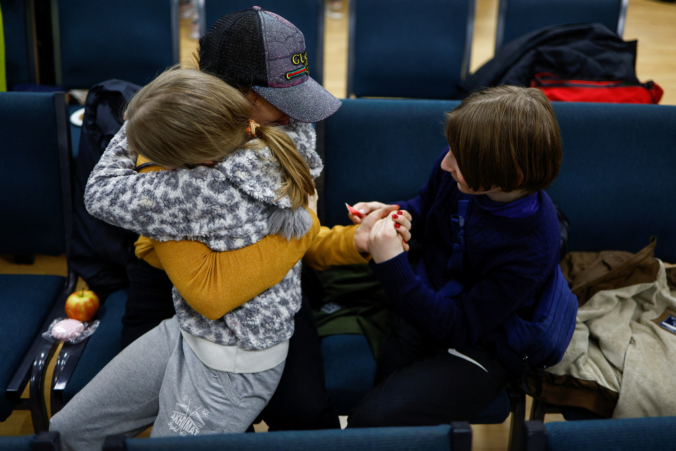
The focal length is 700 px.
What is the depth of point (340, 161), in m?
1.480
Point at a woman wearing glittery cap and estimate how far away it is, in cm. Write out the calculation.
Location: (226, 272)
Edge pixels: (233, 431), (267, 11)
Size in pixels = sqrt((267 - 233)**2 + (431 - 11)**2) = 421 px
True size ~ 67.5 cm
Depth = focal length * true size / size in pixels = 700 * 67.5 / 421 = 112.2 cm
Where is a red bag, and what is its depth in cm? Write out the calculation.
Location: (595, 90)
Edge pixels: (530, 84), (662, 94)
Size in pixels = sqrt((662 - 530)**2 + (94 - 84)**2) = 132 px
True size ~ 34.9 cm
Depth = focal length * true size / size in pixels = 700 * 34.9 / 132 = 185.1 cm
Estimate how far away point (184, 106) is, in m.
1.007
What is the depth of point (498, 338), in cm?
124.8
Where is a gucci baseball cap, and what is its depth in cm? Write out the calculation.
Location: (266, 63)
Edge pixels: (214, 24), (334, 111)
Size in pixels = sqrt((334 - 214)**2 + (111 - 24)**2) = 148 px
True size ~ 23.7 cm
Depth = focal length * true size / size in pixels = 700 * 23.7 / 148 = 112.1 cm
